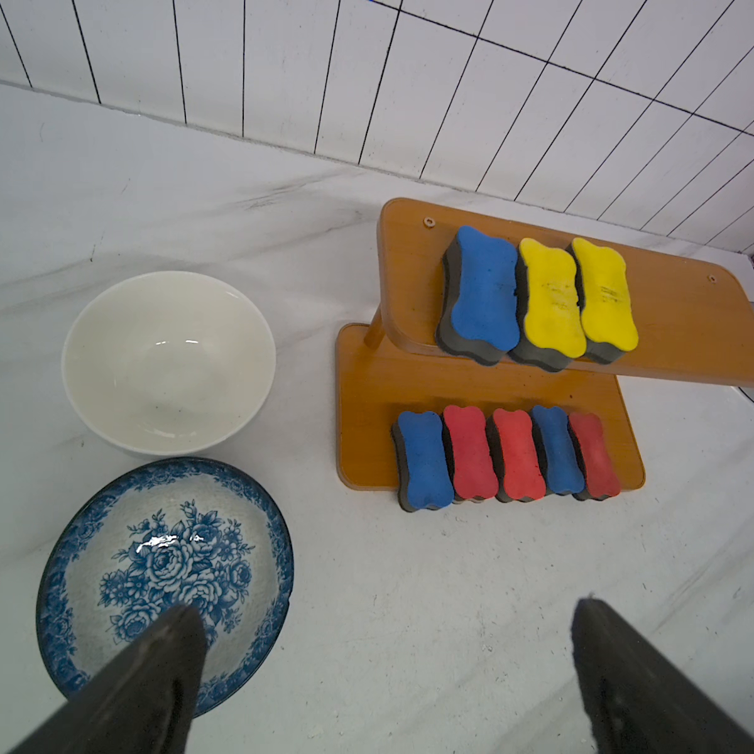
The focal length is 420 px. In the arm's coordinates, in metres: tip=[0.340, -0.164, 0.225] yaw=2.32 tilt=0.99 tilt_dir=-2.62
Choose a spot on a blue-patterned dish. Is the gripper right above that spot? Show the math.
Blue-patterned dish: pixel (180, 535)
Spot straight below the gripper: (283, 616)
Offset right in the image ≈ -0.061 m
Offset up in the image ≈ 0.042 m
Image right, in the arm's axes = (cos(yaw), sin(yaw)) = (cos(2.32), sin(2.32)) = (-0.681, 0.732)
Image up, in the arm's axes = (-sin(yaw), cos(yaw)) = (-0.732, -0.681)
Move = offset right × image right + offset up × image up = -0.061 × (-0.681, 0.732) + 0.042 × (-0.732, -0.681) = (0.011, -0.073) m
Target = tip + move = (0.340, -0.164) + (0.011, -0.073) = (0.351, -0.237) m
Length of the move = √(0.011² + (-0.073)²) = 0.074 m
Lined up (within 0.02 m)? 0.074 ≥ 0.02, so no
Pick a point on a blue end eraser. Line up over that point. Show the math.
Blue end eraser: pixel (557, 453)
Spot straight below the gripper: (283, 616)
Offset right in the image ≈ 0.214 m
Offset up in the image ≈ 0.110 m
Image right, in the arm's axes = (cos(yaw), sin(yaw)) = (cos(2.32), sin(2.32)) = (-0.681, 0.732)
Image up, in the arm's axes = (-sin(yaw), cos(yaw)) = (-0.732, -0.681)
Move = offset right × image right + offset up × image up = 0.214 × (-0.681, 0.732) + 0.110 × (-0.732, -0.681) = (-0.226, 0.082) m
Target = tip + move = (0.340, -0.164) + (-0.226, 0.082) = (0.114, -0.082) m
Length of the move = √((-0.226)² + 0.082²) = 0.240 m
Already lined up (within 0.02 m)? 0.240 ≥ 0.02, so no
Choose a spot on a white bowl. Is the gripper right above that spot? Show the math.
White bowl: pixel (168, 354)
Spot straight below the gripper: (283, 616)
Offset right in the image ≈ -0.093 m
Offset up in the image ≈ 0.159 m
Image right, in the arm's axes = (cos(yaw), sin(yaw)) = (cos(2.32), sin(2.32)) = (-0.681, 0.732)
Image up, in the arm's axes = (-sin(yaw), cos(yaw)) = (-0.732, -0.681)
Move = offset right × image right + offset up × image up = -0.093 × (-0.681, 0.732) + 0.159 × (-0.732, -0.681) = (-0.053, -0.176) m
Target = tip + move = (0.340, -0.164) + (-0.053, -0.176) = (0.287, -0.340) m
Length of the move = √((-0.053)² + (-0.176)²) = 0.184 m
Lined up (within 0.02 m)? 0.184 ≥ 0.02, so no
